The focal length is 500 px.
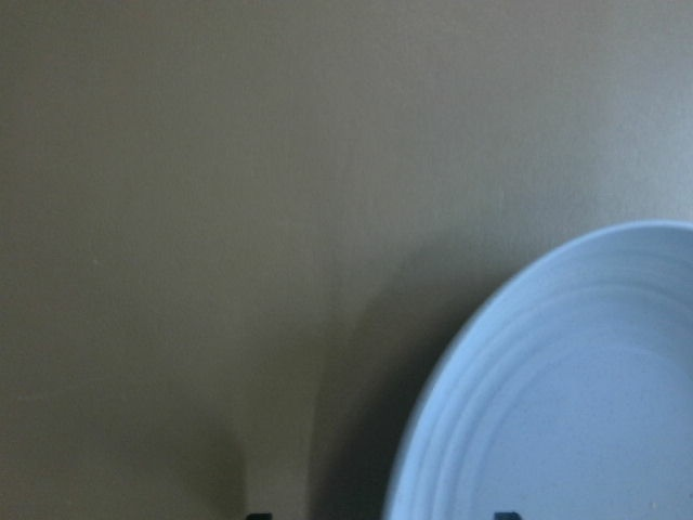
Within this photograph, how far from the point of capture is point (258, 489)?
158 mm

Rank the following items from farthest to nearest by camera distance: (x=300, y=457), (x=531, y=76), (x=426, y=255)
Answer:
(x=531, y=76)
(x=426, y=255)
(x=300, y=457)

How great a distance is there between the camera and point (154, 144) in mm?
158

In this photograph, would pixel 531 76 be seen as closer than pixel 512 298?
No

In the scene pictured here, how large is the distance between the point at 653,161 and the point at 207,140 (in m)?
0.188

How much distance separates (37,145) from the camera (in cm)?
14.8

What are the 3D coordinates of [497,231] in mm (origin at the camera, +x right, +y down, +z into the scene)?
(58, -12, 193)

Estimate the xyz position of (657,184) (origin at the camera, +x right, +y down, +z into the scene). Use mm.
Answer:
(136, -34, 220)

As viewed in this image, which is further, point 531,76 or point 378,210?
point 531,76

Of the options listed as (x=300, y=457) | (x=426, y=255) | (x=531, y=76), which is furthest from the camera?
(x=531, y=76)

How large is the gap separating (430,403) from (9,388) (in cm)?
12.8

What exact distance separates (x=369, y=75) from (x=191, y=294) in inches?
3.92

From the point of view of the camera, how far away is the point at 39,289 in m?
0.145

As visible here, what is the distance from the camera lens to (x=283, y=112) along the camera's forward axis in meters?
0.172

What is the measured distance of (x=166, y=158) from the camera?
6.25 inches

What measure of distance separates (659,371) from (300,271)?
15.6cm

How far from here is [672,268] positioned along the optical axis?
0.652 ft

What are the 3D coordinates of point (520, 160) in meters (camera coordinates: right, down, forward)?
(0.068, -0.040, 0.199)

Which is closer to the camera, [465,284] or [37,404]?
[37,404]

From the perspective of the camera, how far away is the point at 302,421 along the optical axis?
0.539 feet

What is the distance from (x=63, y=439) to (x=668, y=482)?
22.3cm

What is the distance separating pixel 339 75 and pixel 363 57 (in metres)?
0.012

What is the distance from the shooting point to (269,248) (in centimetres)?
16.6
